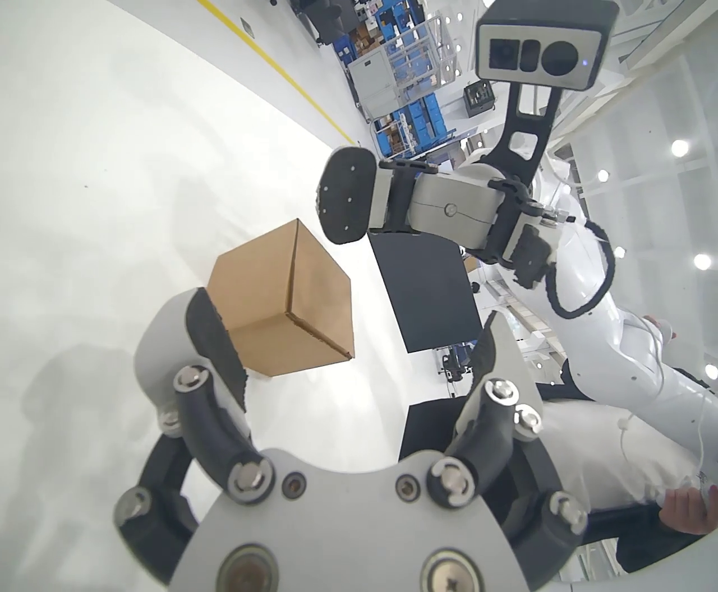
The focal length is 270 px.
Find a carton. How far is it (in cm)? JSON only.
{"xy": [283, 306], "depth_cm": 14.7}
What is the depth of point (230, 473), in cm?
5.7
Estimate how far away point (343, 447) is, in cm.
30.4
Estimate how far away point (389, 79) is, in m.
5.09
